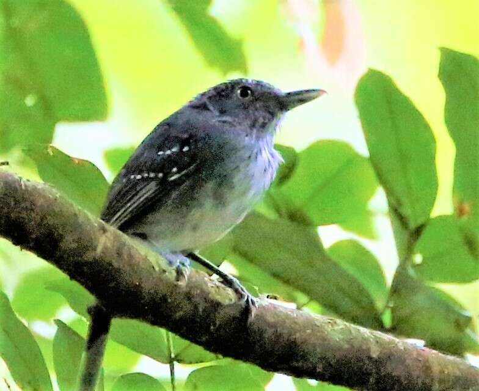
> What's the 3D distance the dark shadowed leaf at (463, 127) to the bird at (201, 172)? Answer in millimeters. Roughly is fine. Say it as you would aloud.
one hundred ten millimetres
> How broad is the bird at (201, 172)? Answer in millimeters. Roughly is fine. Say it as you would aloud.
fifty-two millimetres
